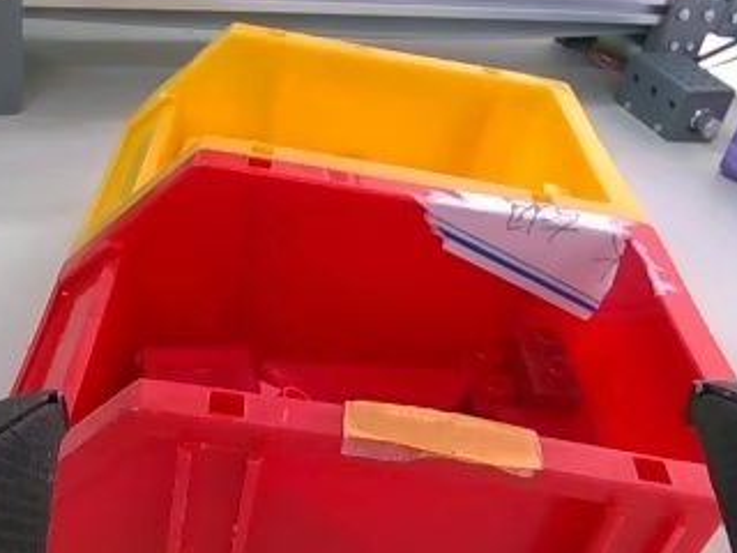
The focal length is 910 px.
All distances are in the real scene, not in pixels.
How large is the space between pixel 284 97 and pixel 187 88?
0.129ft

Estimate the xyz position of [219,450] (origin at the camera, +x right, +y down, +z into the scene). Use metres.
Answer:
(-0.029, 0.035, 0.178)

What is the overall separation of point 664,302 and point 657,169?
1.068 feet

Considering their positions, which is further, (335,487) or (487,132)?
(487,132)

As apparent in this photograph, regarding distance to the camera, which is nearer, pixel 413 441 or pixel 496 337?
pixel 413 441

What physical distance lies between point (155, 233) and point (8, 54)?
209mm

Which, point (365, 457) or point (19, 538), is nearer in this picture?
point (19, 538)

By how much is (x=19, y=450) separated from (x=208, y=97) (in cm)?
30.5

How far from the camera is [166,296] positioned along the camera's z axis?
10.84 inches

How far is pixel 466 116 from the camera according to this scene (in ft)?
1.259

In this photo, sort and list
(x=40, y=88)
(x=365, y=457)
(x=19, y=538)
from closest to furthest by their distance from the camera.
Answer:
(x=19, y=538) < (x=365, y=457) < (x=40, y=88)

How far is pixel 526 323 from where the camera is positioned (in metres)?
0.290

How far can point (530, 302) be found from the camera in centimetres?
28.7

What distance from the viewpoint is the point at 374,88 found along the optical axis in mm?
374

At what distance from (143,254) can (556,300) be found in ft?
0.413

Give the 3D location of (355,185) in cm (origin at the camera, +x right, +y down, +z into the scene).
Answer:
(-0.4, -2.6, 26.7)

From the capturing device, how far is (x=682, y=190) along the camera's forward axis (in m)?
0.536

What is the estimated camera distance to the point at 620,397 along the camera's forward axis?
260 mm

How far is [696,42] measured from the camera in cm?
65.7

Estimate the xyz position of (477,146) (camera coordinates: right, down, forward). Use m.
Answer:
(0.045, -0.053, 0.390)

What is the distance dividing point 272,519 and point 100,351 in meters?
0.075

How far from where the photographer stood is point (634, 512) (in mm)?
191

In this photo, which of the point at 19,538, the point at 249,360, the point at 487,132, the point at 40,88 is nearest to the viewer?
the point at 19,538
